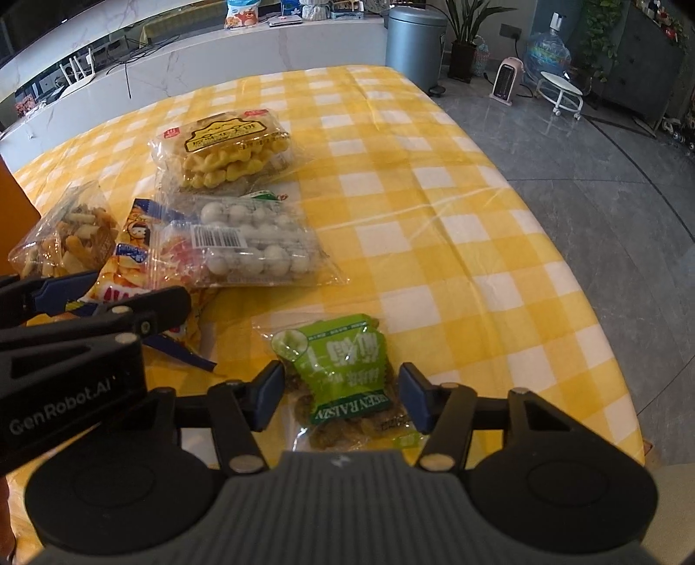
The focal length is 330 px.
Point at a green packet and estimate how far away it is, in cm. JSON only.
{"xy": [339, 356], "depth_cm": 13.1}
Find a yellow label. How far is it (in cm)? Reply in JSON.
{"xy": [233, 128], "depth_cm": 20.3}
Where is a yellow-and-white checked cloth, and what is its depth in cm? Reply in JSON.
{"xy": [440, 250], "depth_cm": 21.2}
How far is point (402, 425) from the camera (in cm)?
12.9
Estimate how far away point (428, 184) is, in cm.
25.0
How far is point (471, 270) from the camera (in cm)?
20.4
